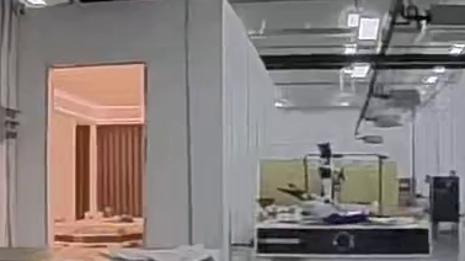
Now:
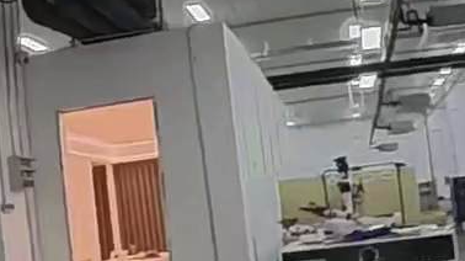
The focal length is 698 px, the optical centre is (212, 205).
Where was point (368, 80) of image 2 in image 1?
[360, 70]
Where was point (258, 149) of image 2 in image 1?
[244, 126]
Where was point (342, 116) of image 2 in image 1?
[330, 103]
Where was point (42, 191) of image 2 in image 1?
[24, 144]
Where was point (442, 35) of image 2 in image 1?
[439, 34]
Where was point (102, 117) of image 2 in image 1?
[92, 77]
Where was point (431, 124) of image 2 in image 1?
[418, 121]
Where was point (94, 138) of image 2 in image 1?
[81, 97]
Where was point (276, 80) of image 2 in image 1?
[269, 60]
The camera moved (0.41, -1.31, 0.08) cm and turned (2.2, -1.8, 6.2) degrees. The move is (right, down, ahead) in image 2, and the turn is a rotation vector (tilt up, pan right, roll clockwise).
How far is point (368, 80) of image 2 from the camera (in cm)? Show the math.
In image 1: (360, 70)
Lens distortion: small
With the camera's turn undone = (360, 70) rotated by (-2.2, 1.8, -6.2) degrees = (368, 80)
Shift in x = 368 - 368 = 0 px, too small to triangulate
Depth: about 868.8 cm
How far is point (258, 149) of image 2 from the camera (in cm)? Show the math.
In image 1: (244, 126)
Lens distortion: small
With the camera's turn undone = (244, 126) rotated by (-2.2, 1.8, -6.2) degrees = (259, 149)
Shift in x = 259 - 258 = 1 px, too small to triangulate
Depth: about 817.6 cm
